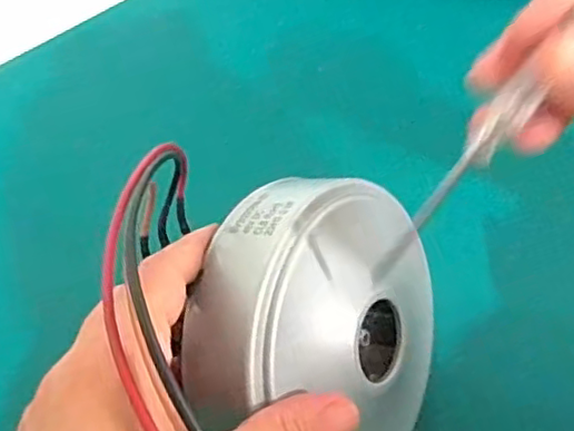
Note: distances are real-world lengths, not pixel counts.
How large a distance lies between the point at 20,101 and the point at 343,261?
1.215 ft

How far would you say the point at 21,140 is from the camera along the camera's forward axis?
0.52 m

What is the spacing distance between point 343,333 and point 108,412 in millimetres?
95

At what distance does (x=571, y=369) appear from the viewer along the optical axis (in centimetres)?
32.0

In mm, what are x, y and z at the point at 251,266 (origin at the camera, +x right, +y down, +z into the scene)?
(-12, 17, 237)

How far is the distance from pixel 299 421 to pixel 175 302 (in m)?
0.06

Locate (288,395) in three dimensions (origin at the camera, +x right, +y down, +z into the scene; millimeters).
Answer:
(1, 60, 234)

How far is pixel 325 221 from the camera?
9.90 inches

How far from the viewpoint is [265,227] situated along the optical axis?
245 mm

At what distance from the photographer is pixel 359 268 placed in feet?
0.85

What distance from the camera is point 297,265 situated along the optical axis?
0.24 metres

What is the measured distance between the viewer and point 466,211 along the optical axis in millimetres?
329

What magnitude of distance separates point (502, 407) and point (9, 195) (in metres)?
0.37

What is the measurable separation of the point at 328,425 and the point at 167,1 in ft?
1.53

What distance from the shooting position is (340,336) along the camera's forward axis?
253 mm

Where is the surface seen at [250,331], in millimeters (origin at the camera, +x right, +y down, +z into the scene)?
(-11, 37, 230)

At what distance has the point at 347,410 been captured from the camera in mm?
233
